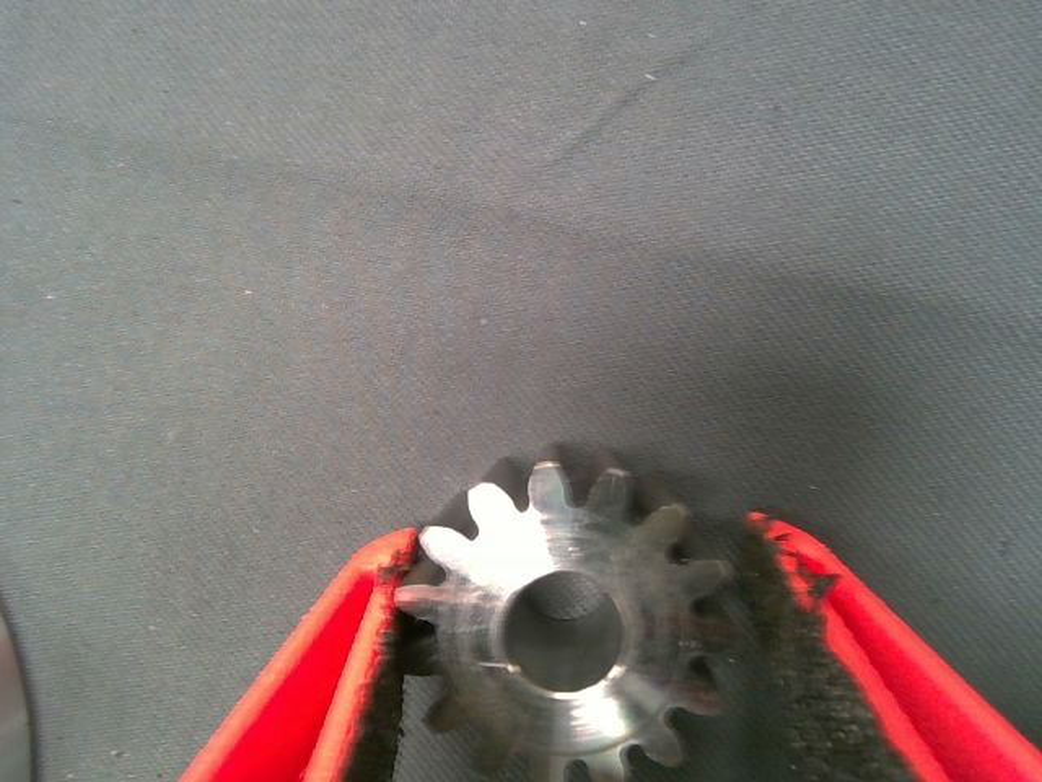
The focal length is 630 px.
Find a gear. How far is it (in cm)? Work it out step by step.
Location: (580, 676)
Opposite edges: (401, 609), (698, 634)
Size in pixels = √((698 - 401)² + (634 - 609)²) = 298 px
True size ≈ 3.6 cm
Distance from the camera = focal length · true size / size in pixels = 630 · 3.6 / 298 = 7.6 cm
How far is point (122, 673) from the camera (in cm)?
10.1
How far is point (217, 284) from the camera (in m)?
0.100
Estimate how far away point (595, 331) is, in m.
0.100
